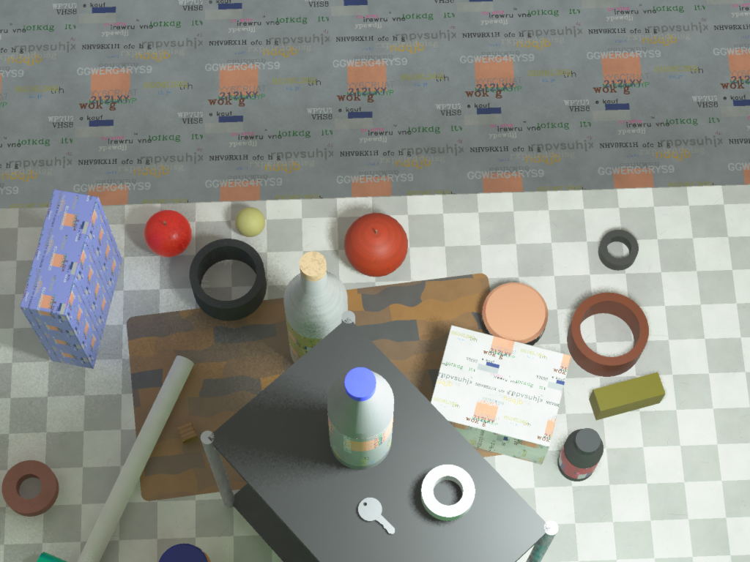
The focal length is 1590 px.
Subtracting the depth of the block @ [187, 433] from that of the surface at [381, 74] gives 113cm.
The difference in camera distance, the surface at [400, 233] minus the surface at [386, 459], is 36cm.
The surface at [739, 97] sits 312cm from the camera.
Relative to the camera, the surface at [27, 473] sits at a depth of 198cm.
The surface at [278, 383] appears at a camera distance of 173cm.
